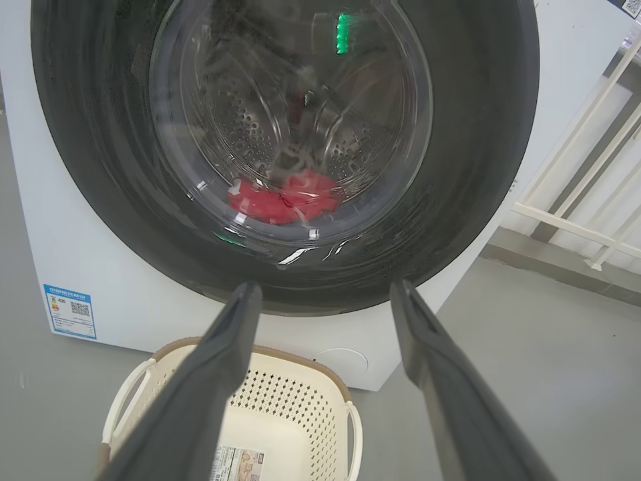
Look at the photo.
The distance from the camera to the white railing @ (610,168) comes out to 1.398m.
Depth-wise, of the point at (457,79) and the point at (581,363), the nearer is the point at (457,79).
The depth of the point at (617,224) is 1.506m.
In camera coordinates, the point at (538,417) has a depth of 0.725m.
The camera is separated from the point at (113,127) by 0.343m.
